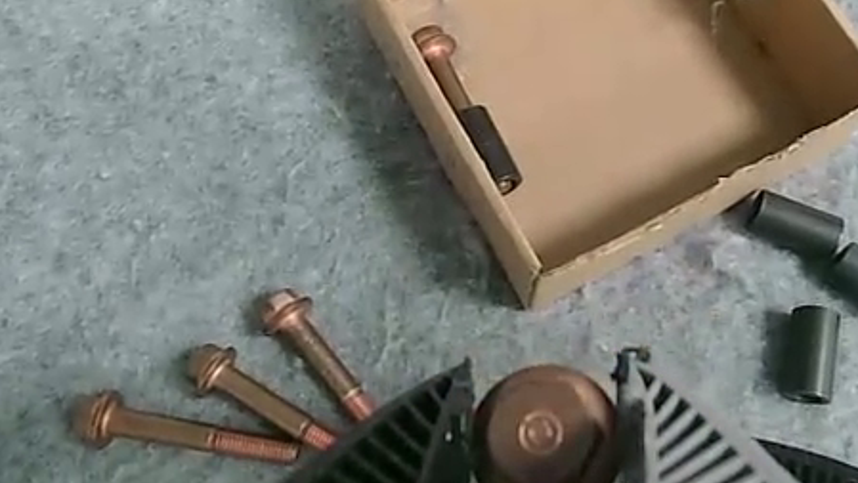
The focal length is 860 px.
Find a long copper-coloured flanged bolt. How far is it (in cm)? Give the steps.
Location: (211, 365)
Edge pixels: (189, 358), (310, 416)
Span in the image = sqrt((310 - 189)^2 + (416 - 358)^2) = 134 px
Real span ≈ 4.6 cm
Distance = focal length * real span / span in the image = 860 * 4.6 / 134 = 29.5 cm
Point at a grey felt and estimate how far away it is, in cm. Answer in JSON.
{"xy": [176, 132], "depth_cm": 34.9}
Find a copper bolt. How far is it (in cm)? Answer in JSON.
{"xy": [283, 310], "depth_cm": 31.0}
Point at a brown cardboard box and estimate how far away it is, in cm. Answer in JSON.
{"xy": [662, 62], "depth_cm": 37.1}
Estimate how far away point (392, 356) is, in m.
0.32
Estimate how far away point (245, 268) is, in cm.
33.1
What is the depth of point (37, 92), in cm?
35.2
